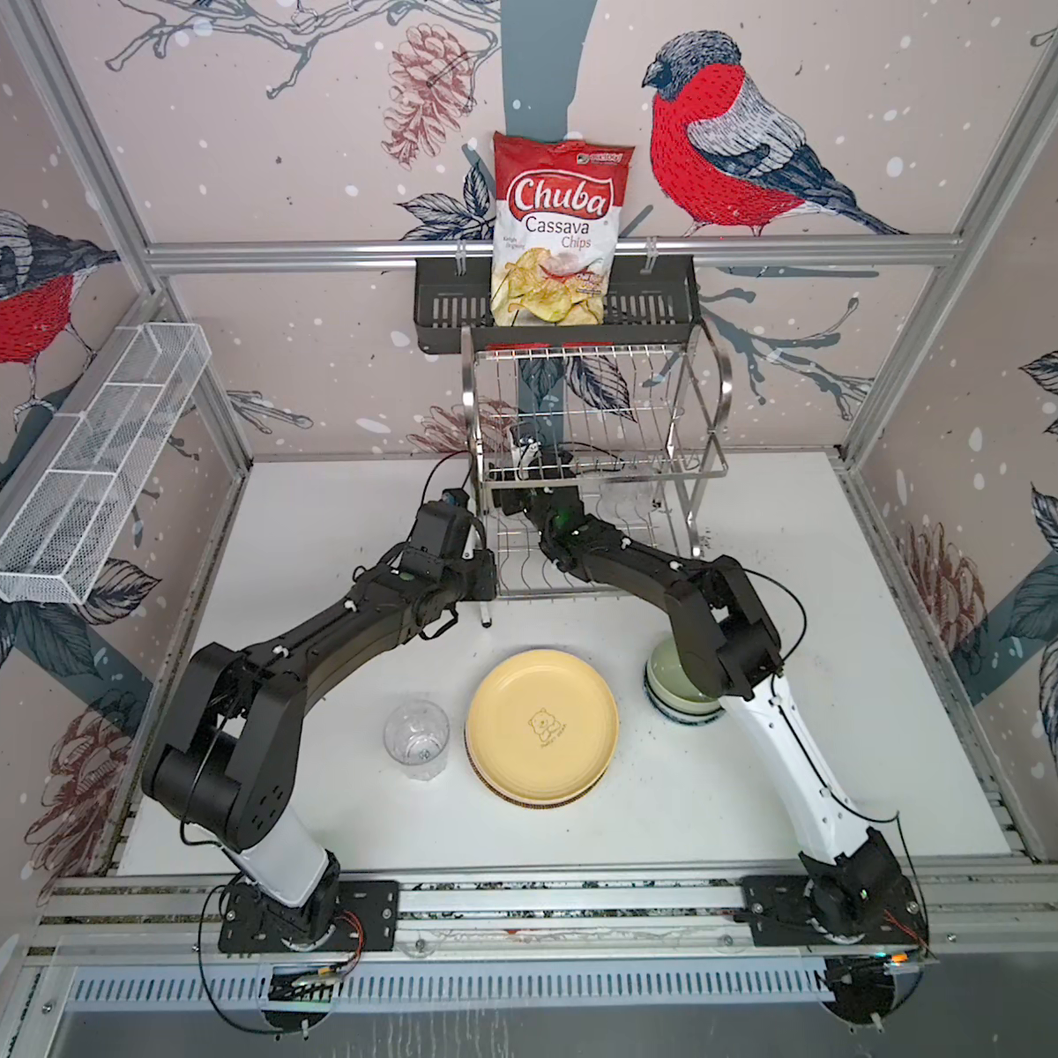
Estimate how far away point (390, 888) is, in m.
0.763
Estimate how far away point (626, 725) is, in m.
0.902
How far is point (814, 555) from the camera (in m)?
1.083
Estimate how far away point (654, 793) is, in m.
0.835
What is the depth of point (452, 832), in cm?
81.4
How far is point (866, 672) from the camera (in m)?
0.948
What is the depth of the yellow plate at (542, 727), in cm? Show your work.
Physical span ~ 20.8 cm
Opposite edges: (463, 727), (620, 727)
Span in the image = 620 - 463 = 157 px
Focal length ~ 640 px
Depth = focal length * physical span / span in the image = 640 * 20.8 / 157 = 84.8 cm
